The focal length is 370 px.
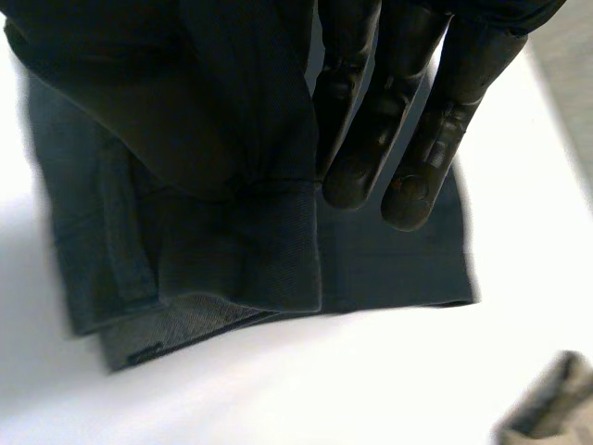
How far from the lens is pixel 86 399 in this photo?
176 mm

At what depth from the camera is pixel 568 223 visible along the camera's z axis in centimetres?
50.7

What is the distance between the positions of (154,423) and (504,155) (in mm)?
461

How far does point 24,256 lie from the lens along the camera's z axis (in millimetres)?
181

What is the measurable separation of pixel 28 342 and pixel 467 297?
12.45 inches

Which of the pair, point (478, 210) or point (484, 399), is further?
point (478, 210)

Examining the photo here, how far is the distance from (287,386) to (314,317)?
0.04 metres

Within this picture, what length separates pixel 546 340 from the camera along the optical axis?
38.0cm

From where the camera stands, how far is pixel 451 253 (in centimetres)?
31.8

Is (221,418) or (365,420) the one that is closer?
(221,418)

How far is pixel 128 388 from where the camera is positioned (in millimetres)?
183

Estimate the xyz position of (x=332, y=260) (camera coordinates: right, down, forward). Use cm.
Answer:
(2.7, 2.8, 25.1)

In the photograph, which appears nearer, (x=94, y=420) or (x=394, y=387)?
(x=94, y=420)

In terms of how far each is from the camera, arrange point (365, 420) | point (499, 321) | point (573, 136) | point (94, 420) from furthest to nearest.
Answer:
point (573, 136)
point (499, 321)
point (365, 420)
point (94, 420)

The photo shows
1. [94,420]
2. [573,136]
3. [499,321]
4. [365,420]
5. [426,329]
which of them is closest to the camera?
[94,420]

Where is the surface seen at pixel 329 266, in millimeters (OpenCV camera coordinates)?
(25, 32, 250)

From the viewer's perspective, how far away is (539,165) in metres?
0.51

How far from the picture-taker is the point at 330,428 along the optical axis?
0.22 m

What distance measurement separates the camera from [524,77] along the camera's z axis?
1.878 ft

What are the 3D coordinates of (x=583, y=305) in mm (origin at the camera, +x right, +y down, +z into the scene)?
(368, 109, 459)

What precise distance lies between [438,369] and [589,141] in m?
0.52

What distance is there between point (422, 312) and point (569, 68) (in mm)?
553

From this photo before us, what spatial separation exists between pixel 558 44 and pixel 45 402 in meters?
0.79
